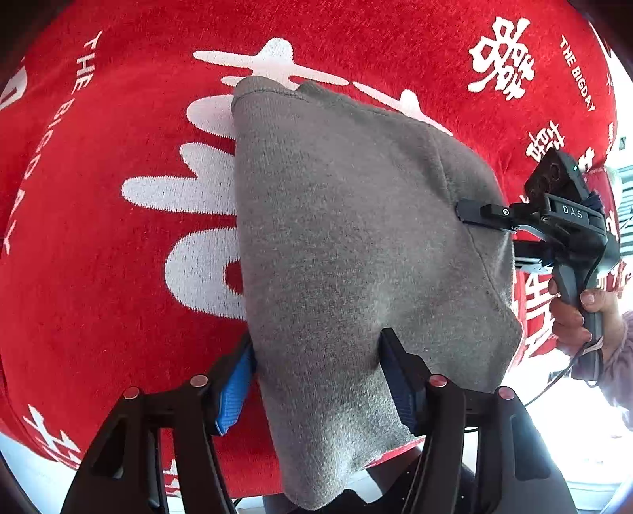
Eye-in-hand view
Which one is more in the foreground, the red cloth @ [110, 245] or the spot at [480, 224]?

The red cloth @ [110, 245].

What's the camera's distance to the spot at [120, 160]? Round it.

13cm.

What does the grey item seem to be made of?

Soft, fuzzy fabric

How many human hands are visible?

There is one human hand visible.

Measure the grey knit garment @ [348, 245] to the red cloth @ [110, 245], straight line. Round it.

16cm.

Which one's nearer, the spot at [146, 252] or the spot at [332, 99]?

The spot at [146, 252].

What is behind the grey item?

Red fabric with white lettering

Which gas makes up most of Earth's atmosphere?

Nitrogen

